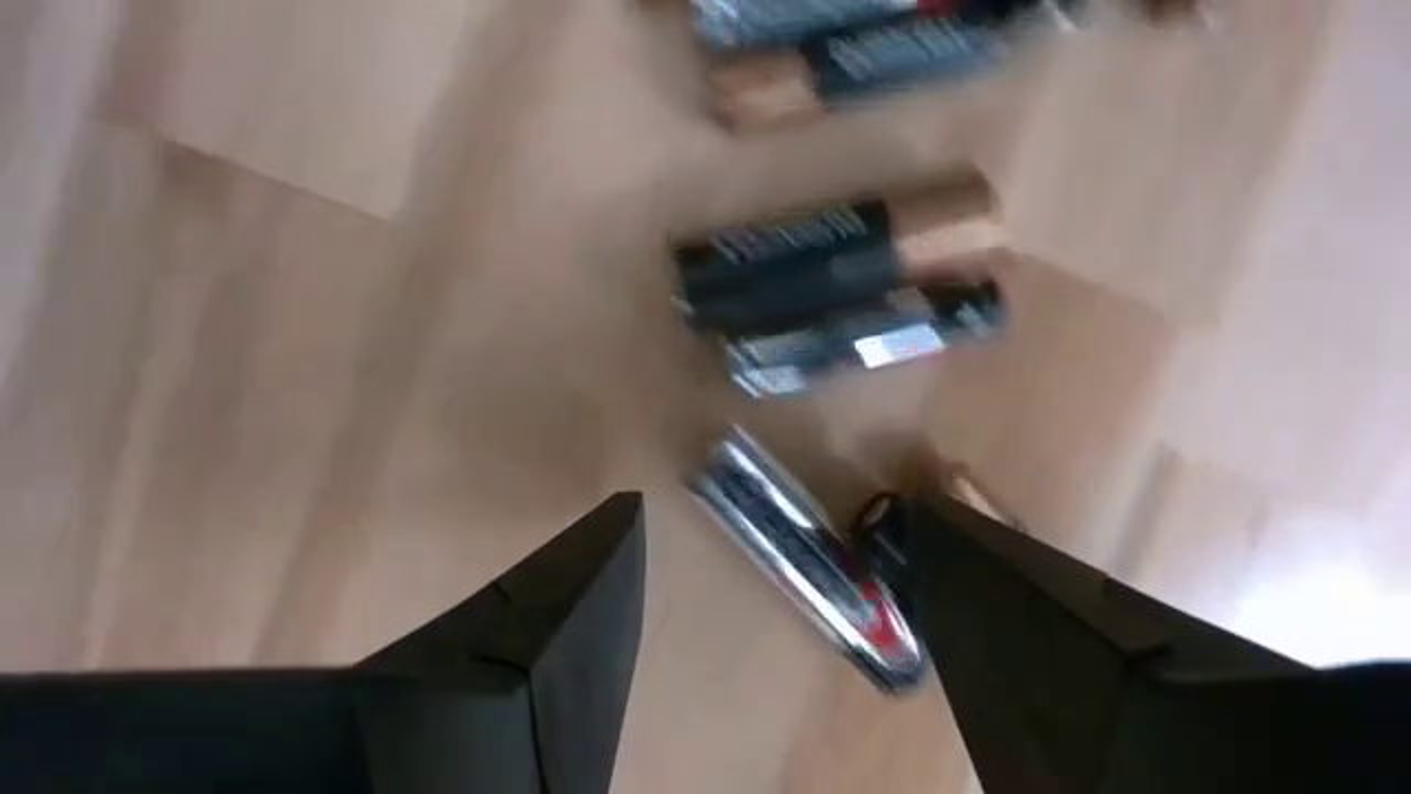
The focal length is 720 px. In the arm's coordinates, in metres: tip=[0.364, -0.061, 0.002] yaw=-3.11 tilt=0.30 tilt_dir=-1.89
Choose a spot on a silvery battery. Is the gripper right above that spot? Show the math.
Silvery battery: pixel (761, 506)
Going straight down, the gripper lands at: (784, 517)
Offset right in the image ≈ -0.004 m
Offset up in the image ≈ 0.002 m
Image right, in the arm's axes = (cos(yaw), sin(yaw)) = (cos(-3.11), sin(-3.11)) = (-1.000, -0.032)
Image up, in the arm's axes = (-sin(yaw), cos(yaw)) = (0.032, -1.000)
Move = offset right · image right + offset up · image up = -0.004 · (-1.000, -0.032) + 0.002 · (0.032, -1.000) = (0.004, -0.002) m
Goal = tip + move = (0.364, -0.061) + (0.004, -0.002) = (0.368, -0.063) m
Length of the move = √(0.004² + (-0.002)²) = 0.004 m
Lined up (within 0.02 m)? 0.004 < 0.02, so yes
